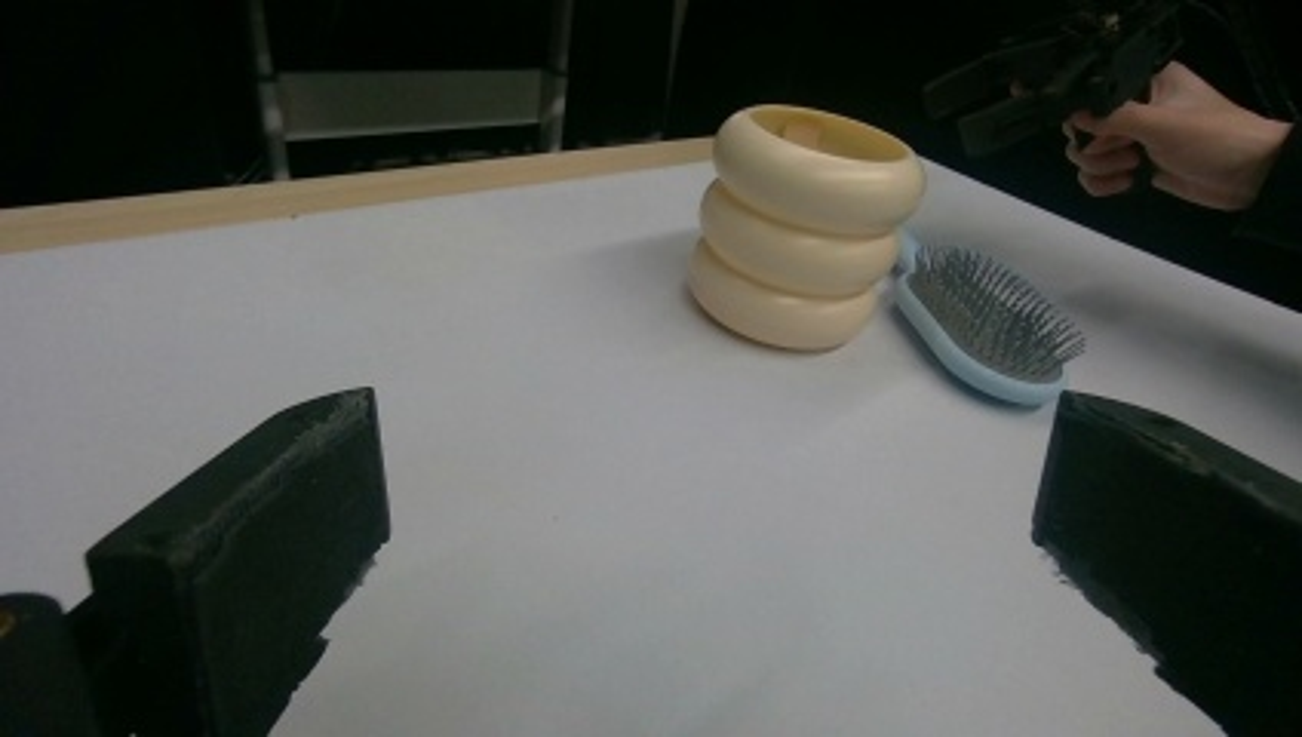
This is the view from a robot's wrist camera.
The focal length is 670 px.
<question>Which of these is closer to the viewer: the hairbrush near 1005,342 or the glossy cream plastic holder?</question>
<answer>The glossy cream plastic holder</answer>
<question>Quick check: width of the glossy cream plastic holder? Give it in centimetres.</question>
<answer>9.9 centimetres</answer>
